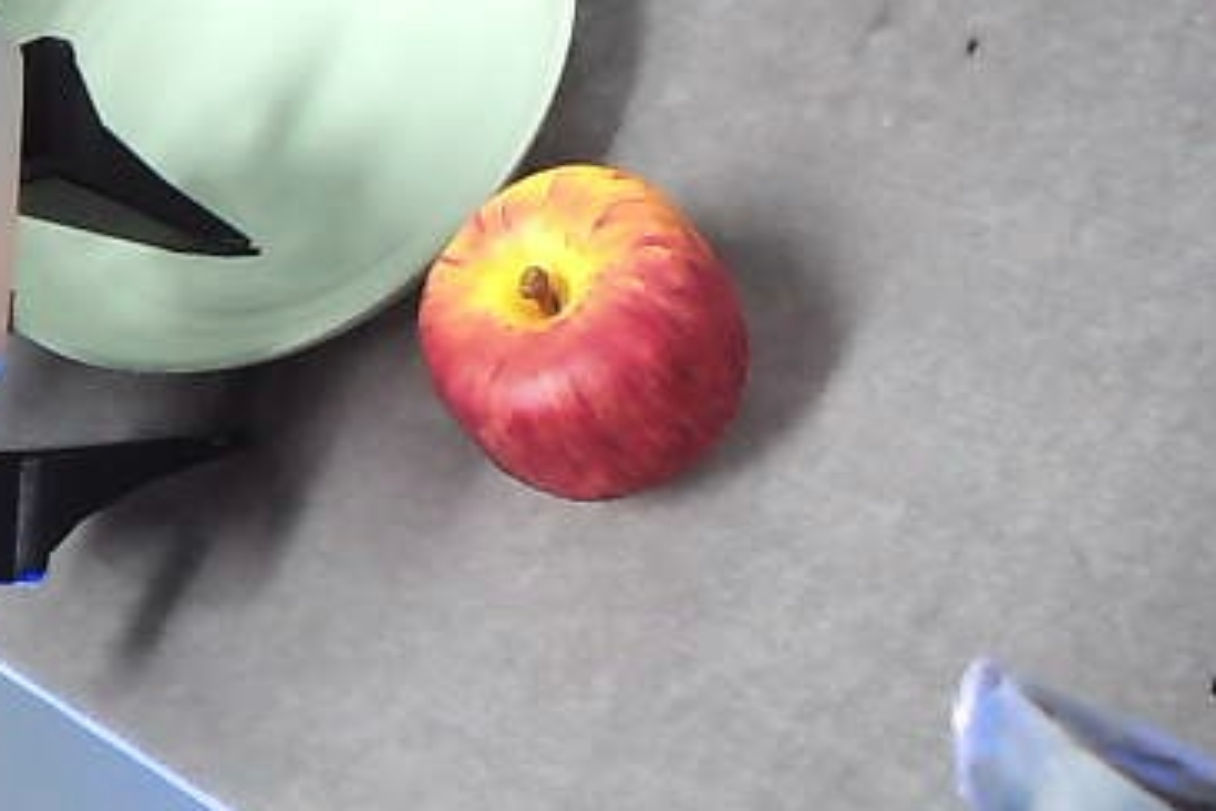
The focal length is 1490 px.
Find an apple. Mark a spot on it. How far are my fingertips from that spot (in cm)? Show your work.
Where the fingertips would meet: at (457, 702), depth: about 13.4 cm
Apple: at (583, 337), depth: about 31.0 cm
Ahead = object depth - fingertip depth = 31.0 - 13.4 = 17.6 cm
Right of the fingertips: about 2.6 cm
Down from the fingertips: about -4.2 cm
Straight-line distance = sqrt(ahead^2 + right^2 + down^2) = sqrt(17.6^2 + 2.6^2 + (-4.2)^2) = 18.3 cm
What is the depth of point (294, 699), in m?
0.373
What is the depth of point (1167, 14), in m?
0.364
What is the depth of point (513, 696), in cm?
35.4
